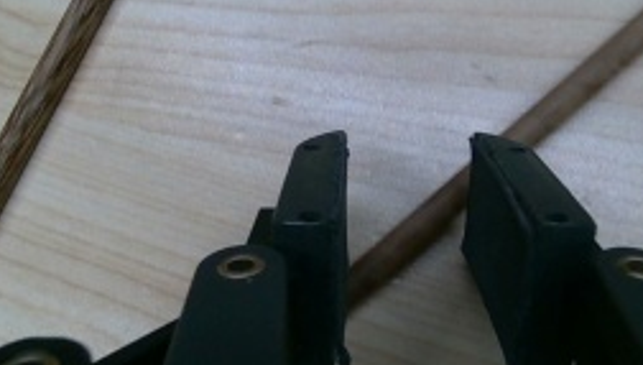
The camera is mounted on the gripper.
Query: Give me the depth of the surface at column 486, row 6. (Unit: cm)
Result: 12.7
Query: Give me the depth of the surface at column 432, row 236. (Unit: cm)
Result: 11.4
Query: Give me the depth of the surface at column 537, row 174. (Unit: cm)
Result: 8.0
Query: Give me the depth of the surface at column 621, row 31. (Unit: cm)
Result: 12.1
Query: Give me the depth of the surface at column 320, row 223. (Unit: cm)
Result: 7.3
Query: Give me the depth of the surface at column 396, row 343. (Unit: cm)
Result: 10.9
